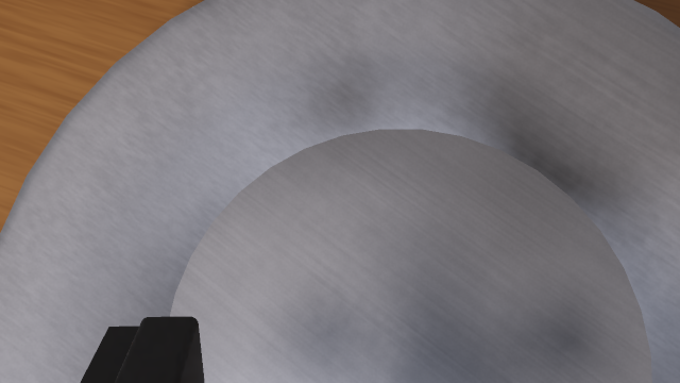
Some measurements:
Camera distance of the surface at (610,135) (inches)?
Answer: Roughly 7.2 inches from the viewpoint.
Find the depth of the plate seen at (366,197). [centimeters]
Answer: It's roughly 19.3 centimeters from the lens.
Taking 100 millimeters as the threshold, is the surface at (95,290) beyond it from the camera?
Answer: yes
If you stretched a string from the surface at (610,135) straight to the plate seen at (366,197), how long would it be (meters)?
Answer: Just about 0.075 meters.
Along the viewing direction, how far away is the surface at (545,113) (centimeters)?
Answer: 18.6 centimeters.
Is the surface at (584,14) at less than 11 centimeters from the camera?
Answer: no
